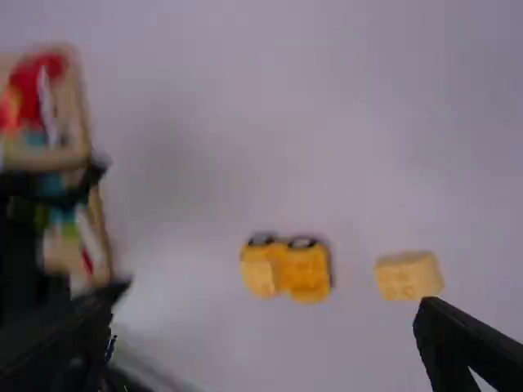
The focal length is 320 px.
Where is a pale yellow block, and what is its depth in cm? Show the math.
Location: (407, 275)
Opposite edges: (377, 282), (439, 269)
Span in pixels = sqrt((439 - 377)**2 + (282 - 269)**2) = 63 px
Actual span ~ 5.2 cm
Distance from the camera = focal length * actual span / span in pixels = 320 * 5.2 / 63 = 26.4 cm
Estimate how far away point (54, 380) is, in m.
0.071
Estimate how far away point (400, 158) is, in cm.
26.2
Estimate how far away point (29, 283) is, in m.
0.233
